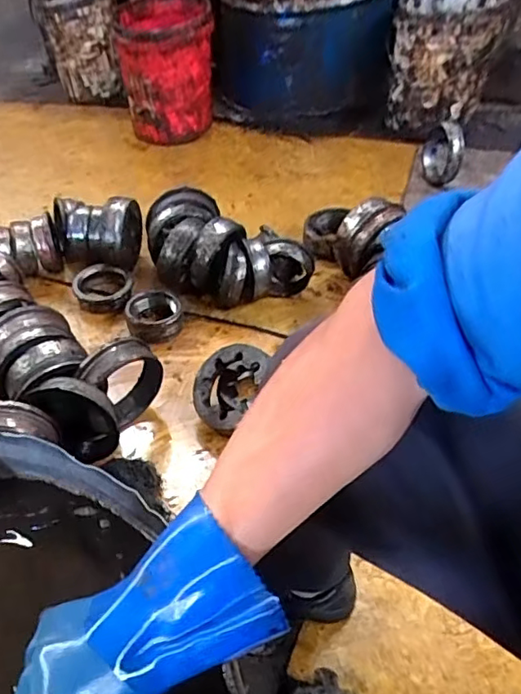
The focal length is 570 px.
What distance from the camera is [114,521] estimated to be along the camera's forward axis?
1.717ft

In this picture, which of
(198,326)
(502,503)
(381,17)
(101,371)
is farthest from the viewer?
(381,17)

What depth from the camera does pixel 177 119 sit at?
89.81 inches

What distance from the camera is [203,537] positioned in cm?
36.7

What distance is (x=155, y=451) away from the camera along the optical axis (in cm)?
106.2

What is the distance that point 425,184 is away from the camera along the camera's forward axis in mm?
1819

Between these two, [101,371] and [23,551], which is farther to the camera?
[101,371]

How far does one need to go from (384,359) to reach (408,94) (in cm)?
194.4

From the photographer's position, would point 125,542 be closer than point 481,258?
No

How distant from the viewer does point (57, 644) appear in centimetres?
33.5

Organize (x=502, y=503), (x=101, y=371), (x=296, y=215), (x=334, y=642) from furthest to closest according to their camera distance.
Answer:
(x=296, y=215)
(x=101, y=371)
(x=334, y=642)
(x=502, y=503)

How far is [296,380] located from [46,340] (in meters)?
0.785

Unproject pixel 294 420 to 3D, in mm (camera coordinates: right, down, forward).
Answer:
(20, 50, 370)

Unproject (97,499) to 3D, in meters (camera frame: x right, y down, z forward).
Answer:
(-0.163, 0.153, 0.541)

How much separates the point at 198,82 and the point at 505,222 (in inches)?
85.06

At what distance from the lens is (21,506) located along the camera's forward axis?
1.749 feet

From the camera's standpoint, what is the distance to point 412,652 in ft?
2.602

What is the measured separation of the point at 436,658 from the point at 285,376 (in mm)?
615

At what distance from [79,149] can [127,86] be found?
32.7cm

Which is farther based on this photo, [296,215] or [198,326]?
[296,215]

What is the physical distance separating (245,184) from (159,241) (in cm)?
57.5

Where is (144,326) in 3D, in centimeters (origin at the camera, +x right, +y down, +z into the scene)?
(-26.9, -4.0, 130.9)

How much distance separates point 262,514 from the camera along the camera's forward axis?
1.204 ft
